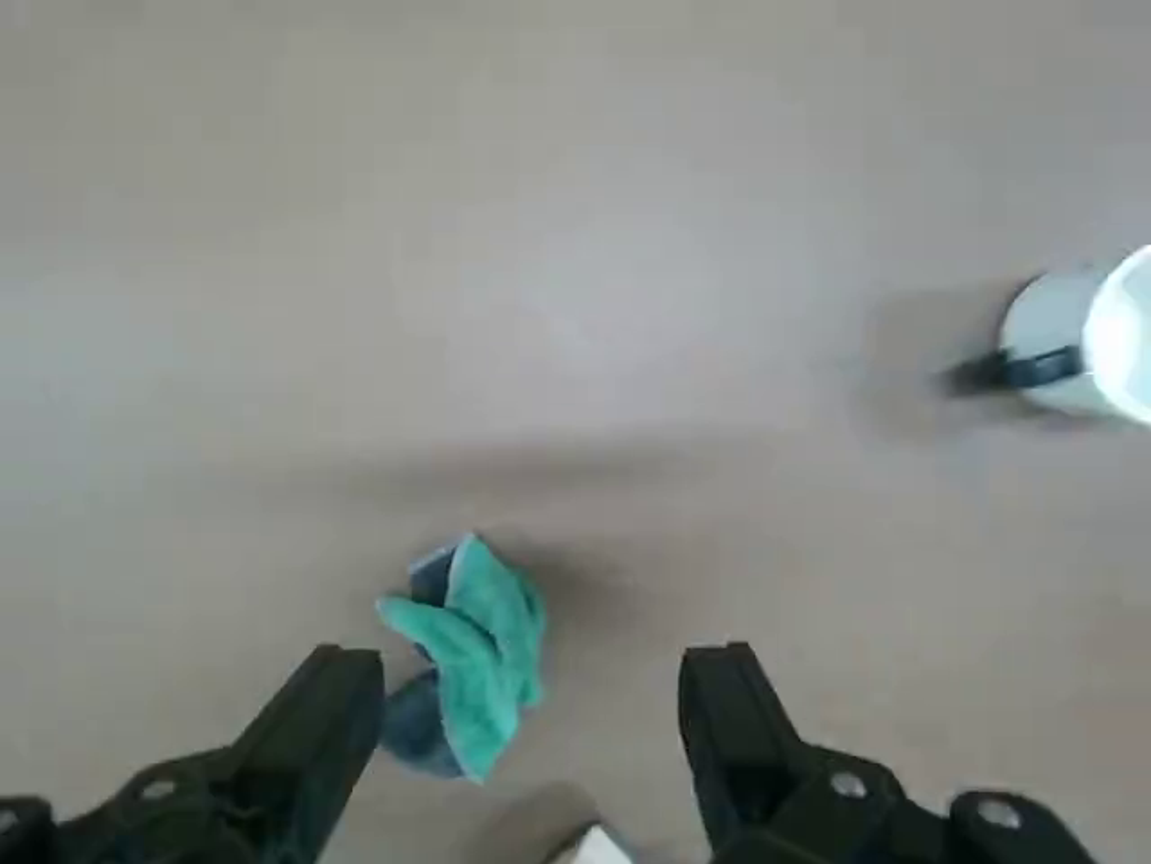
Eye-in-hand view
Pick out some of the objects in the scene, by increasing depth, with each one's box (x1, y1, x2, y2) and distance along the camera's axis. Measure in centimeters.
white object: [1000, 245, 1151, 425], 35.1 cm
green cloth: [378, 535, 547, 781], 40.6 cm

